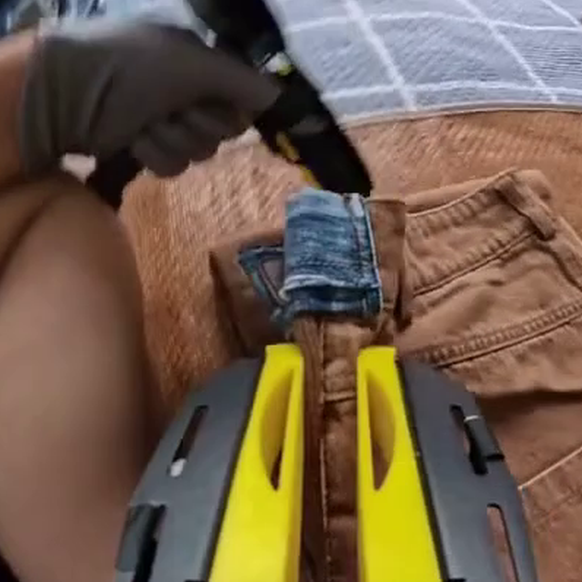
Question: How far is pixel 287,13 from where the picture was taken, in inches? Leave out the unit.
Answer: 23.9

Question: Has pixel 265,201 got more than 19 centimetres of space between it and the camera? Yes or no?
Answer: yes

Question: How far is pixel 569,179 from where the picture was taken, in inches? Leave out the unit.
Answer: 16.1

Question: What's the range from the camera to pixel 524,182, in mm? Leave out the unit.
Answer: 377

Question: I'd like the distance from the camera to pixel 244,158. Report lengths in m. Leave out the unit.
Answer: 0.450

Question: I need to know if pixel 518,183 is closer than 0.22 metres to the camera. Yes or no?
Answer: no

